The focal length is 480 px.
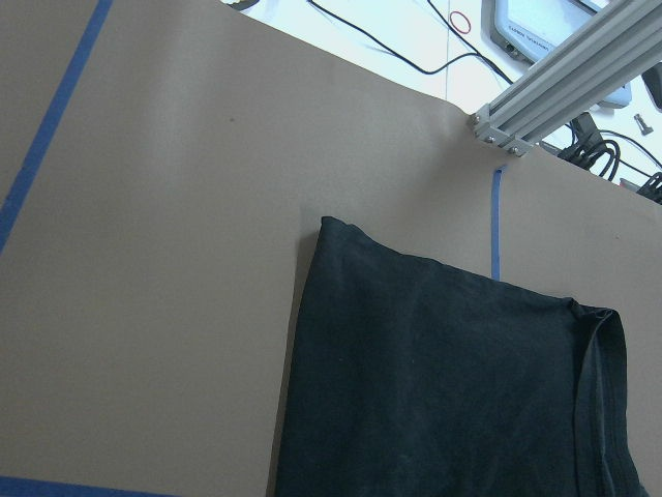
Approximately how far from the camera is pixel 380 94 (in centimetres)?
48.3

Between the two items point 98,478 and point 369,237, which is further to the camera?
point 369,237

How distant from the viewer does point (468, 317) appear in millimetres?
433

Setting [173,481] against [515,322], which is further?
[515,322]

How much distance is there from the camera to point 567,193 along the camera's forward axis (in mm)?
557

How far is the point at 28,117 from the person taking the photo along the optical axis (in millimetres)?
334

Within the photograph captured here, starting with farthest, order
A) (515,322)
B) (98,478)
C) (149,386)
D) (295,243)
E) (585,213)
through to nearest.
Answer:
(585,213), (515,322), (295,243), (149,386), (98,478)

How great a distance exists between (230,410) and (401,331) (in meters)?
0.151

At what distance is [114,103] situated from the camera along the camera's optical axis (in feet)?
1.193

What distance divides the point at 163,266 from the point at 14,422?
12.6cm

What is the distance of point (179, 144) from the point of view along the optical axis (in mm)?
375

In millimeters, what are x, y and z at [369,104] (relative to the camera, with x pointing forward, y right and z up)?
(474, 38, 145)

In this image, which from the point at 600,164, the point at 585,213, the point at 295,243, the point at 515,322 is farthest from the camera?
the point at 600,164

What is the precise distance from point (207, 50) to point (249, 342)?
0.829ft

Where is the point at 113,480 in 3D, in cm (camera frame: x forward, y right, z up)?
(28.5, -13.0, -13.7)

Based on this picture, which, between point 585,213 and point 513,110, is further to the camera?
point 585,213

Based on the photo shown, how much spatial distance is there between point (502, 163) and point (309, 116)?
22.5 centimetres

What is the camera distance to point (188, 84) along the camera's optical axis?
396 mm

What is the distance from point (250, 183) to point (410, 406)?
8.57 inches

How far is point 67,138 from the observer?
340mm

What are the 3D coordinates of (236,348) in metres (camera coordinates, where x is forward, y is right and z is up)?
(0.342, -0.068, -0.069)

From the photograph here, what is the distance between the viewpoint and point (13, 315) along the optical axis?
0.292 meters

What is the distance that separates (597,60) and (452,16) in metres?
0.406
